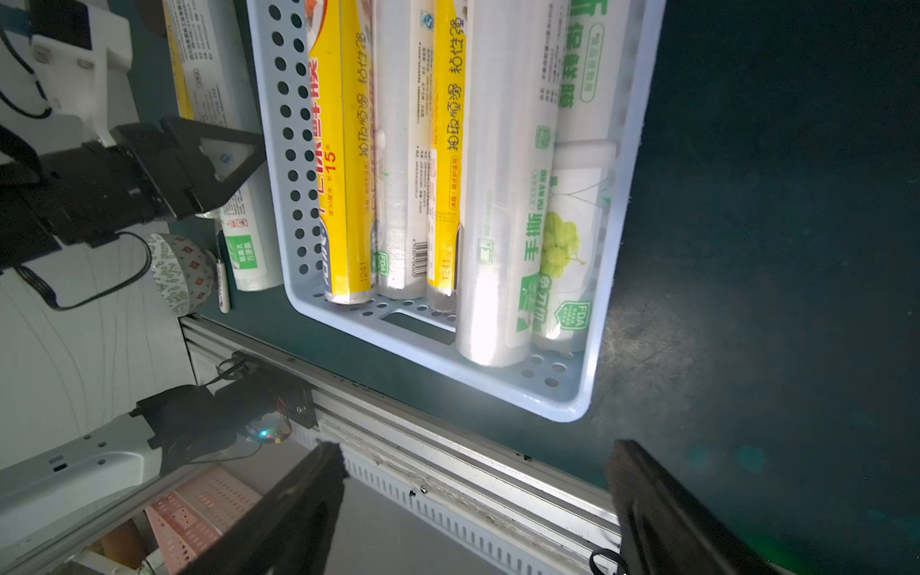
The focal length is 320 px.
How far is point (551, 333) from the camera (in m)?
0.20
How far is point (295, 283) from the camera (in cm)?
27.4
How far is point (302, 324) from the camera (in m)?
0.43
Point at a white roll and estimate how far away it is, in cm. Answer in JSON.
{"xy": [515, 30], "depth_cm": 13.7}
